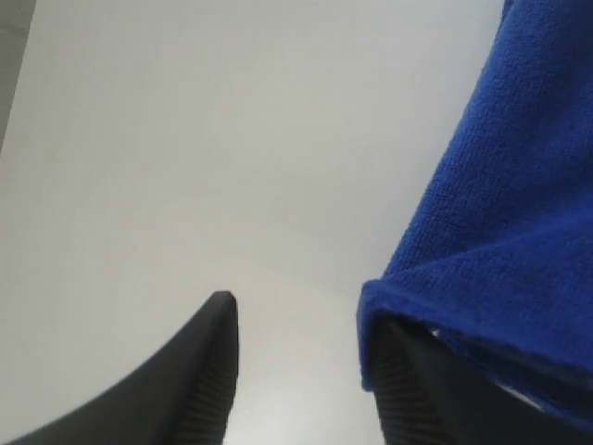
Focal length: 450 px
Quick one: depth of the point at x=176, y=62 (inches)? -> ~10.3 inches
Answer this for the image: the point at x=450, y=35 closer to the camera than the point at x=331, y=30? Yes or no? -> yes
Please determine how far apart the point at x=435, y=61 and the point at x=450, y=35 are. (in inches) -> ~0.4 inches
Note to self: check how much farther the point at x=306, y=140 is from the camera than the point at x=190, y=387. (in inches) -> ~5.1 inches
